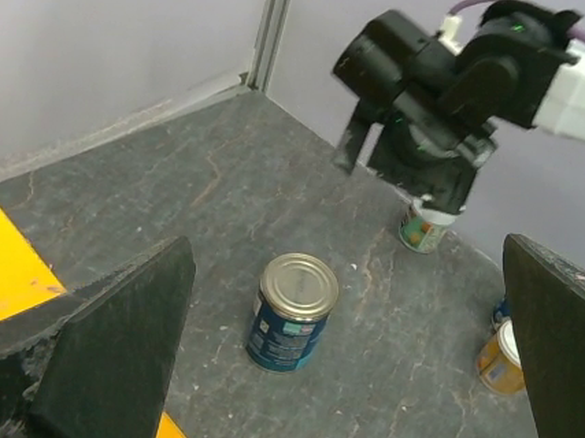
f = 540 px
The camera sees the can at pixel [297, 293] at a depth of 0.55 meters.
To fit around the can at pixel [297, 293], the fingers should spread 0.07 meters.
